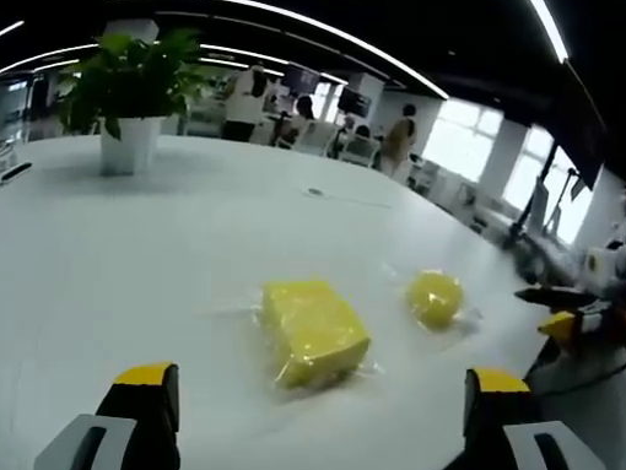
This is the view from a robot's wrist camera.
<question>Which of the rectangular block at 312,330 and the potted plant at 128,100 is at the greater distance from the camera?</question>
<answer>The potted plant</answer>
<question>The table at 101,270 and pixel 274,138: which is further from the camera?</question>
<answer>Pixel 274,138</answer>
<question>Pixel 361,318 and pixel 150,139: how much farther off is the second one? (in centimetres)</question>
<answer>About 16.4 cm</answer>
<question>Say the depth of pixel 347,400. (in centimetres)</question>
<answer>About 18.2 cm</answer>
